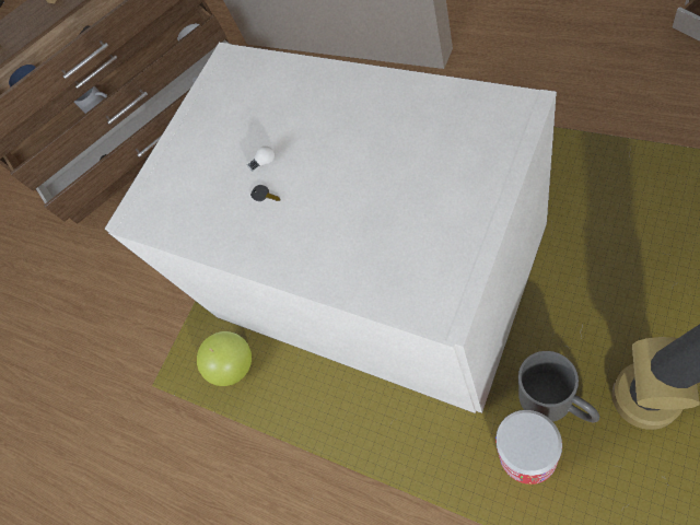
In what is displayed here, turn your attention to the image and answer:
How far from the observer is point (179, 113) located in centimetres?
79.8

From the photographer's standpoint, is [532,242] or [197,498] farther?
[197,498]

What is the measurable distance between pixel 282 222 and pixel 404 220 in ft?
0.463

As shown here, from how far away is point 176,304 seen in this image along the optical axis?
6.316ft

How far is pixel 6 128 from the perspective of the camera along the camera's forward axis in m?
1.766

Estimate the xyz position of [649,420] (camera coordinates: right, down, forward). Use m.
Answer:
(0.372, 0.197, 0.736)

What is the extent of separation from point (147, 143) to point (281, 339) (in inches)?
53.58

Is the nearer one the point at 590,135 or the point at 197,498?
the point at 590,135

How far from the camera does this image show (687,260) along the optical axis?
84.3 centimetres

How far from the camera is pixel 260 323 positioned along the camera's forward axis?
0.879 m

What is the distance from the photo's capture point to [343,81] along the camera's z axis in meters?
0.747

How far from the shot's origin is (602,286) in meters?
0.858

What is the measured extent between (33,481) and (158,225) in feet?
4.790

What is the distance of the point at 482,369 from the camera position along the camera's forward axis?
2.357 ft

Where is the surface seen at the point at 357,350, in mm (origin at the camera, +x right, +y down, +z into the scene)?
(9, 114, 768)

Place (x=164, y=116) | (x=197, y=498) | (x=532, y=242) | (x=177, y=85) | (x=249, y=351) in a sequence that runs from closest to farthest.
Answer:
(x=532, y=242) < (x=249, y=351) < (x=197, y=498) < (x=164, y=116) < (x=177, y=85)

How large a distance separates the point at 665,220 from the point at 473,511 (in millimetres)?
504
